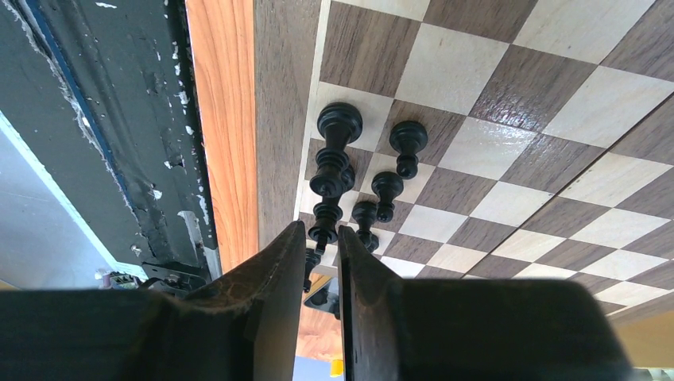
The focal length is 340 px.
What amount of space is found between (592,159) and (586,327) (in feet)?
0.458

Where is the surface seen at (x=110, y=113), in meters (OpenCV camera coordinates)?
(-0.130, -0.044, 0.198)

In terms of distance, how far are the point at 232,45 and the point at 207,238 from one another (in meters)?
0.200

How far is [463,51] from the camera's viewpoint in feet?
0.373

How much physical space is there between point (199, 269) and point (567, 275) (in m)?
0.330

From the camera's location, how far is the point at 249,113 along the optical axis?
0.599 ft

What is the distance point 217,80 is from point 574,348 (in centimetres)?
17.4

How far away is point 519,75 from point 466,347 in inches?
4.52

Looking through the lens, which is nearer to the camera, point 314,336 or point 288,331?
point 288,331

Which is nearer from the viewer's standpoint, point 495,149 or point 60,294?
point 60,294

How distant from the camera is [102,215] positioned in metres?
0.293

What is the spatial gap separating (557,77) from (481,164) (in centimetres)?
4.7

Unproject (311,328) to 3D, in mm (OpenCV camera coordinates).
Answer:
(-31, 194, 473)

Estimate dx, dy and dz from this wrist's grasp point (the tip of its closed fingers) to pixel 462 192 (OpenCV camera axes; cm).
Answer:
(7.0, -1.6, 1.9)

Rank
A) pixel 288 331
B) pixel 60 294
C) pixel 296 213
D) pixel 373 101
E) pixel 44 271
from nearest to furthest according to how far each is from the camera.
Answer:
pixel 60 294 < pixel 288 331 < pixel 373 101 < pixel 296 213 < pixel 44 271

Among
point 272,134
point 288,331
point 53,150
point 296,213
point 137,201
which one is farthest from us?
point 137,201

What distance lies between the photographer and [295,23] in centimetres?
11.6

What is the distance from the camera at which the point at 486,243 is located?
0.199 metres

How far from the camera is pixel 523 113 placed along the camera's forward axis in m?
0.128

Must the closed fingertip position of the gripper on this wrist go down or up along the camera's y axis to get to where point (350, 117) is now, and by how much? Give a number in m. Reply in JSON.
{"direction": "up", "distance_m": 0.046}

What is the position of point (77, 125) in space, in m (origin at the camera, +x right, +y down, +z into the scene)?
(-0.155, -0.038, 0.205)

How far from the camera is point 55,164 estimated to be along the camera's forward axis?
0.792 ft

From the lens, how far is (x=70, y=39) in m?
0.162

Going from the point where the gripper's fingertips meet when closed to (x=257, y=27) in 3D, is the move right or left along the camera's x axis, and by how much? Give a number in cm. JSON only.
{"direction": "left", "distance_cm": 2.1}

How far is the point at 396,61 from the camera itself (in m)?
0.120

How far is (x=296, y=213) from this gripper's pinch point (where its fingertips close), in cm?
5.9

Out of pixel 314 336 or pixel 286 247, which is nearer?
pixel 286 247
